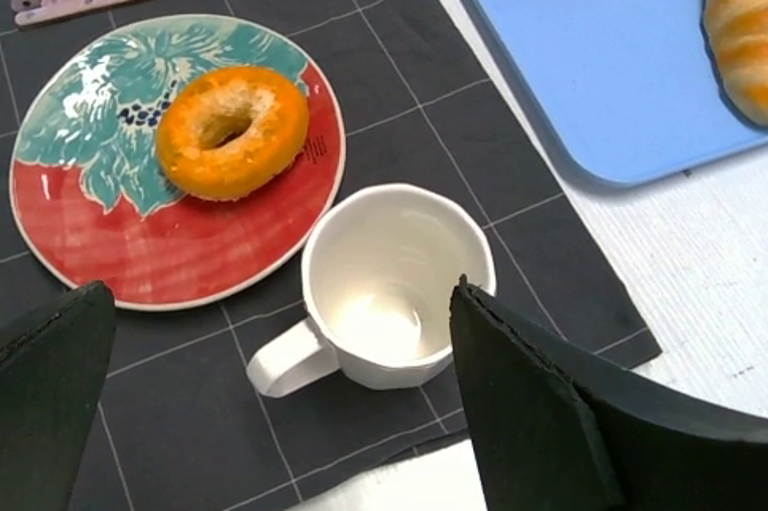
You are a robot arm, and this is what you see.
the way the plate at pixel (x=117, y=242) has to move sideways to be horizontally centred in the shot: right.
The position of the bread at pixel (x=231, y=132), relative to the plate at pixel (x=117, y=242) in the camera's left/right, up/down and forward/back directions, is 7 cm right, 7 cm up and 0 cm forward.
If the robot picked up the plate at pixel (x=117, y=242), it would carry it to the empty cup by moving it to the right in the frame.
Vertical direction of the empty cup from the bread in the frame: down
